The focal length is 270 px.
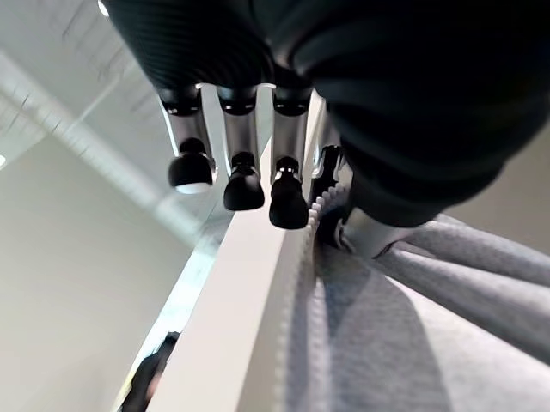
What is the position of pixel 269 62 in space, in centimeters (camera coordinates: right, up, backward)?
(-0.3, 4.5, -7.5)

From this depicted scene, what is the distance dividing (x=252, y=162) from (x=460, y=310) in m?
0.109

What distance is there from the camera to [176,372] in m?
0.095

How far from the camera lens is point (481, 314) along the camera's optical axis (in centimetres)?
11.3

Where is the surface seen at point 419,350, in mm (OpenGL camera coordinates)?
(39, -36, -76)

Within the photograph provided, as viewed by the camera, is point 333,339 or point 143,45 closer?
point 143,45

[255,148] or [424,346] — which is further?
[255,148]

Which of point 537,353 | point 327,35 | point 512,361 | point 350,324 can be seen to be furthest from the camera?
point 537,353

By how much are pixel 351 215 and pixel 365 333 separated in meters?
0.052

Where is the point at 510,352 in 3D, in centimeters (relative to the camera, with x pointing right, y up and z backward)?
(6.6, -3.8, -7.7)

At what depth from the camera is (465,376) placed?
0.070 m

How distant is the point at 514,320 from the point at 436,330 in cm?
8.1

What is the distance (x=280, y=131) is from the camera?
12.0cm

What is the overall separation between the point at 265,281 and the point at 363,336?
43 millimetres

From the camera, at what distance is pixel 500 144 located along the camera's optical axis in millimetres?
56

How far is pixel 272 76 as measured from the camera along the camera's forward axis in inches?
3.22

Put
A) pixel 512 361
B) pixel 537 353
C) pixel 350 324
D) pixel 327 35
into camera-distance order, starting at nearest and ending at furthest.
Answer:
pixel 327 35, pixel 512 361, pixel 350 324, pixel 537 353

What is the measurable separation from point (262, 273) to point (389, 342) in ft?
0.178

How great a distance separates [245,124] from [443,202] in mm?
83

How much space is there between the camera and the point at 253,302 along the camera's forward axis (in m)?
0.107

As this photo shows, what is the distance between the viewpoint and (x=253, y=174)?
0.400ft

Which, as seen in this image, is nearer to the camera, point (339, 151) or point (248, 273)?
point (248, 273)

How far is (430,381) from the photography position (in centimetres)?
7.0
